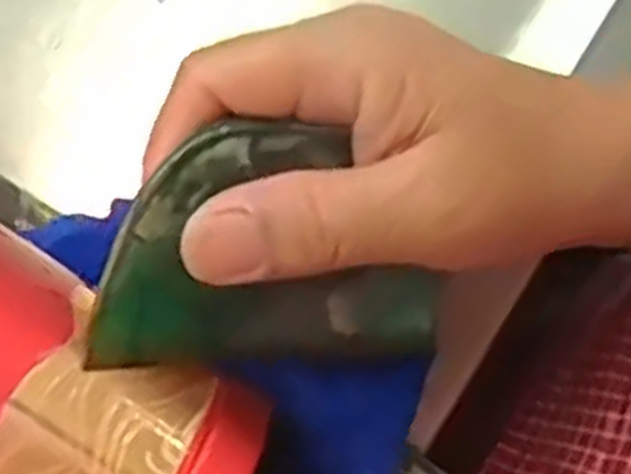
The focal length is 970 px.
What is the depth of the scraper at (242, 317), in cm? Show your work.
Edge pixels: (97, 285), (442, 283)
Real size ≈ 8.4 cm
Size in the image = √((442 − 97)² + (285 − 283)²) = 345 px
Distance = focal length × real size ÷ size in the image = 970 × 8.4 ÷ 345 = 23.6 cm
